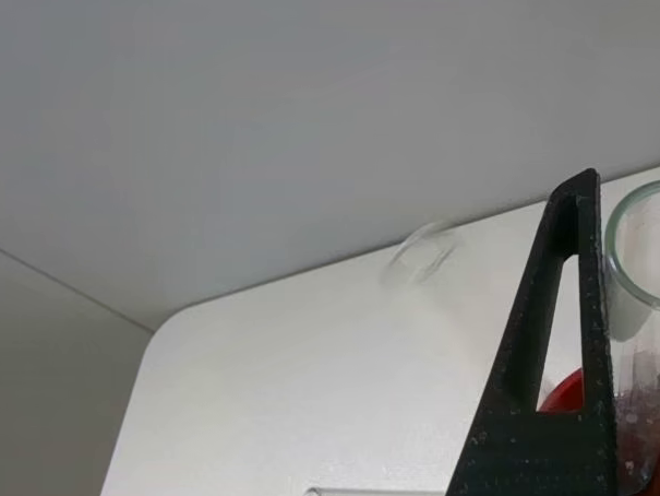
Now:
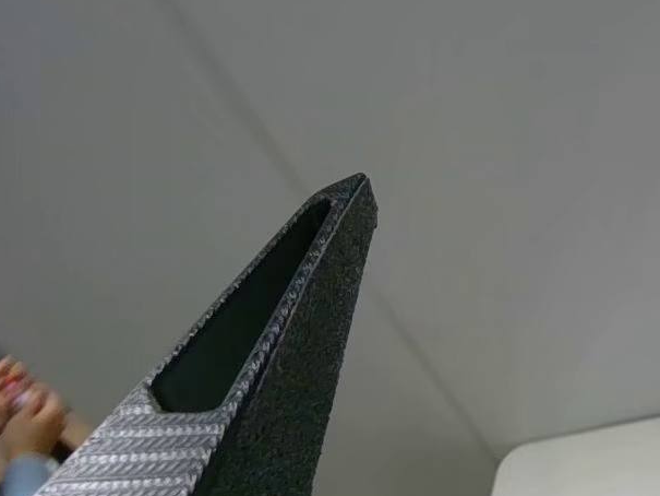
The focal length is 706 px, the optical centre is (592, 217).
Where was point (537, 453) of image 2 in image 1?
[197, 322]
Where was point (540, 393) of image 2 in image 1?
[169, 237]
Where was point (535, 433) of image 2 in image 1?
[190, 290]
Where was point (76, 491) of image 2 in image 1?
on the gripper
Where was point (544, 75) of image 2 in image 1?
out of view
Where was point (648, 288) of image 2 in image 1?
[274, 52]
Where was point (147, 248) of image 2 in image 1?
out of view
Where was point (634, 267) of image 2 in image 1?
[230, 12]
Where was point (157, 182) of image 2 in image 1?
out of view
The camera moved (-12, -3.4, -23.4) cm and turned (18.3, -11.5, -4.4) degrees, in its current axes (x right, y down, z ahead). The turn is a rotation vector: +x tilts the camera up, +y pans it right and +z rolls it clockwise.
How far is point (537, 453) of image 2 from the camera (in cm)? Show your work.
Match in image 1: (197, 322)
Lens distortion: small
Corrected for the turn = (197, 322) rotated by (-18.3, 11.5, 4.4) degrees = (325, 524)
Disparity in x = 325 - 537 = -212 px
Pixels from centre = 325 - 592 = -267 px
Depth = (focal length · move right - pixels from centre · move ahead) / disparity = (706 · (-12) - (-267) · (-23.4)) / (-212) = (-8472 - 6247.8) / (-212) = -14719.8 / (-212) = 69.4 cm
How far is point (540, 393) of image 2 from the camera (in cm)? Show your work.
Match in image 1: (169, 237)
Lens distortion: small
Corrected for the turn = (169, 237) rotated by (-18.3, 11.5, 4.4) degrees = (319, 433)
Disparity in x = 319 - 540 = -221 px
Pixels from centre = 319 - 592 = -273 px
Depth = (focal length · move right - pixels from centre · move ahead) / disparity = (706 · (-12) - (-273) · (-23.4)) / (-221) = (-8472 - 6388.2) / (-221) = -14860.2 / (-221) = 67.2 cm
